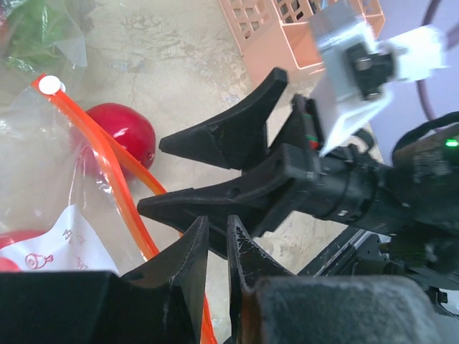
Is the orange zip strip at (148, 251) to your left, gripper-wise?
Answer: yes
